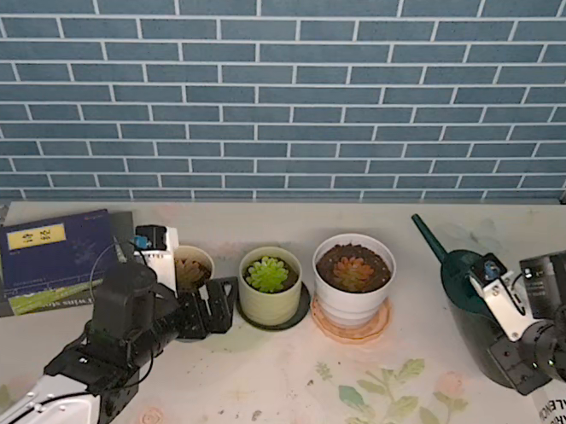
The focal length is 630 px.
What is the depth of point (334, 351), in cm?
102.9
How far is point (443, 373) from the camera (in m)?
1.00
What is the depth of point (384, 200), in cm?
127.7
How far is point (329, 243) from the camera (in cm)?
102.4
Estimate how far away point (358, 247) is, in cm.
103.7
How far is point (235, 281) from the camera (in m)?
0.82
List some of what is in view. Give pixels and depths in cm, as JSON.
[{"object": "bright green succulent", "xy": [268, 273], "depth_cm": 100.7}, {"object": "dark green round saucer", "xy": [304, 309], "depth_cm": 106.1}, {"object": "dark blue Chinese book", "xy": [41, 255], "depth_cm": 105.0}]
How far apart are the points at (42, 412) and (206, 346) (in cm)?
48.4
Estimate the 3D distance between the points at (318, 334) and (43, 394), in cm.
55.8
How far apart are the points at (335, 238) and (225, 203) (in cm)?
33.2
